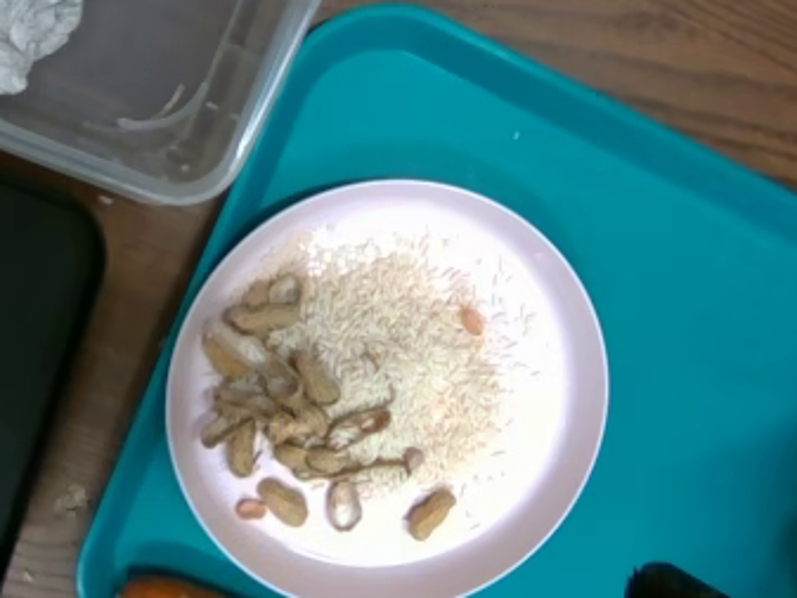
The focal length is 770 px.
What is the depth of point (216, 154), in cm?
30.6
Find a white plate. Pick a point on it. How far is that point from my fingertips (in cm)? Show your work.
Where the fingertips would meet: at (287, 593), depth ≈ 9.5 cm
White plate: at (384, 575), depth ≈ 34.3 cm
Ahead = object depth - fingertip depth = 34.3 - 9.5 = 24.8 cm
Right of the fingertips ≈ 4.1 cm
Down from the fingertips ≈ 8.0 cm
Straight-line distance = √(ahead² + right² + down²) = √(24.8² + 4.1² + 8.0²) = 26.4 cm
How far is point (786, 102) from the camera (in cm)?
33.7
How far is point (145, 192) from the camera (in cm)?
29.4
